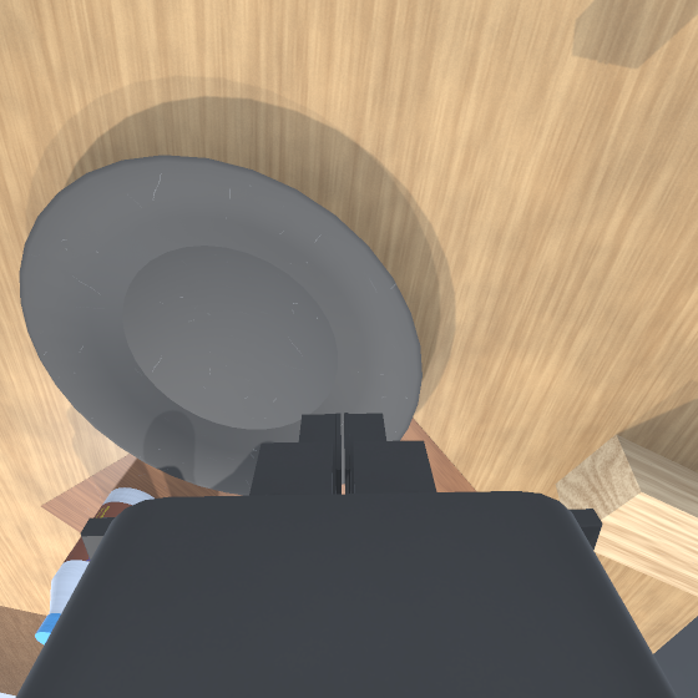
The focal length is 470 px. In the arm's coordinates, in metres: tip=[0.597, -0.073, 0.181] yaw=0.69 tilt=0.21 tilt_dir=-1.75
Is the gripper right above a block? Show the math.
Block: at (640, 510)
Going straight down, the gripper lands at: (371, 295)
Gap right in the image: about 0.164 m
Gap up in the image: about -0.114 m
Image right, in the arm's axes = (cos(yaw), sin(yaw)) = (cos(0.69), sin(0.69)) = (0.771, 0.637)
Image up, in the arm's axes = (-sin(yaw), cos(yaw)) = (-0.637, 0.771)
Move = gap right * image right + gap up * image up = 0.164 * (0.771, 0.637) + (-0.114) * (-0.637, 0.771) = (0.199, 0.017) m
Goal = tip + move = (0.597, -0.073) + (0.199, 0.017) = (0.796, -0.056) m
Length of the move = sqrt(0.199^2 + 0.017^2) = 0.200 m
Lined up (within 0.02 m)? 0.200 >= 0.02, so no
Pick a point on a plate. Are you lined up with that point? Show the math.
Plate: at (212, 315)
Going straight down, the gripper lands at: (371, 295)
Gap right in the image: about -0.099 m
Gap up in the image: about -0.029 m
Image right, in the arm's axes = (cos(yaw), sin(yaw)) = (cos(0.69), sin(0.69)) = (0.771, 0.637)
Image up, in the arm's axes = (-sin(yaw), cos(yaw)) = (-0.637, 0.771)
Move = gap right * image right + gap up * image up = -0.099 * (0.771, 0.637) + (-0.029) * (-0.637, 0.771) = (-0.058, -0.085) m
Goal = tip + move = (0.597, -0.073) + (-0.058, -0.085) = (0.539, -0.158) m
Length of the move = sqrt((-0.058)^2 + (-0.085)^2) = 0.103 m
Lined up (within 0.02 m)? 0.103 >= 0.02, so no
